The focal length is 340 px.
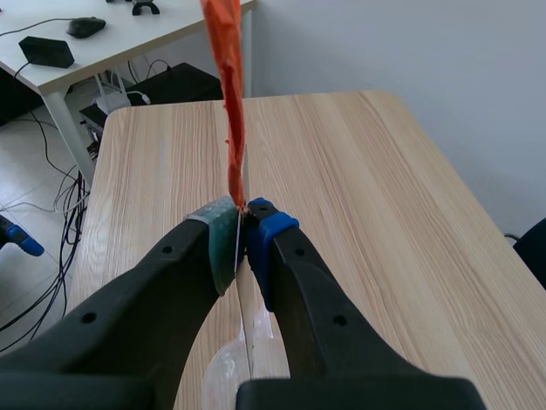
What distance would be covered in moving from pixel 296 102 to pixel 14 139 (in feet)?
6.131

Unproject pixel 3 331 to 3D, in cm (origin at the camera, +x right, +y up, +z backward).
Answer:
(-93.0, -43.5, -117.3)

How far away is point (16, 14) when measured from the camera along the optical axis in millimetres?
1025

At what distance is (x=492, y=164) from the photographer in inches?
37.82

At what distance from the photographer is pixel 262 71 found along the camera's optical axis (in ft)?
5.136

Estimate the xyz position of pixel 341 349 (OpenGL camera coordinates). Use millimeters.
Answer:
(12, -25, -59)

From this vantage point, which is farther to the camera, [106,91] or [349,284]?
[106,91]

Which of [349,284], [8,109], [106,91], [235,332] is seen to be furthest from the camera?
[8,109]

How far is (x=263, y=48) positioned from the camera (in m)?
1.470

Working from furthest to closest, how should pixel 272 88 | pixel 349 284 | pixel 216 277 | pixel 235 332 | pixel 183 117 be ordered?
pixel 272 88 → pixel 183 117 → pixel 349 284 → pixel 235 332 → pixel 216 277

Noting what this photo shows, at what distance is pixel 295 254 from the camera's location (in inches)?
3.49

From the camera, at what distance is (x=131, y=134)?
24.85 inches

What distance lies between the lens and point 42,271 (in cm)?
133.0

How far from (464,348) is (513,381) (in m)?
0.055

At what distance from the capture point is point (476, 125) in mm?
939

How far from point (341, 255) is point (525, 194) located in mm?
766

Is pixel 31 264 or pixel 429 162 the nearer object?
pixel 429 162

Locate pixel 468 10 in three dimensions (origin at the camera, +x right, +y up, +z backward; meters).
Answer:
(0.479, 0.475, -0.815)

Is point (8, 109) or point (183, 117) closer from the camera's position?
point (183, 117)

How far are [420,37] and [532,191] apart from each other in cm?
52.5

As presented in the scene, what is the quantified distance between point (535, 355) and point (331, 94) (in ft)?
1.910

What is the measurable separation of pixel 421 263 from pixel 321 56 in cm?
100.1

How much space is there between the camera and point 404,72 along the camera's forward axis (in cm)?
103.0
